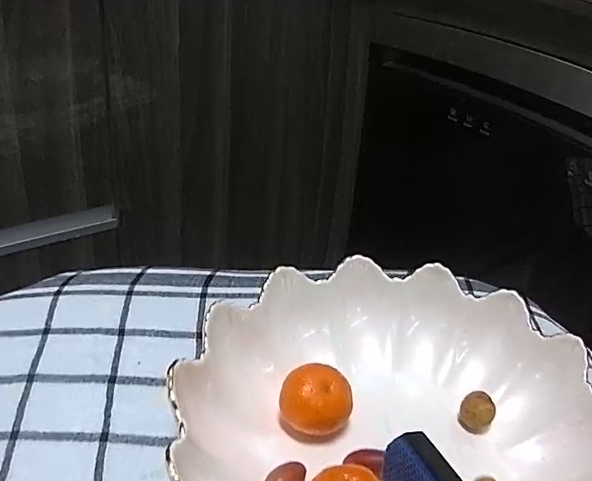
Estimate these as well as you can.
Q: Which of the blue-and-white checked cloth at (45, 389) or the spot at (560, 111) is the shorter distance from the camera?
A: The blue-and-white checked cloth at (45, 389)
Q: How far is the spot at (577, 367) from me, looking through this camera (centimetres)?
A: 32.2 cm
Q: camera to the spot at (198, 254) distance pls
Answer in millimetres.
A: 815 mm
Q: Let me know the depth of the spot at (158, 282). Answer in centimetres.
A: 45.8 cm
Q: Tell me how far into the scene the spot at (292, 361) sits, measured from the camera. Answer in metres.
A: 0.358 m
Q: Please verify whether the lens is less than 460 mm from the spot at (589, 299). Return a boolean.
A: False
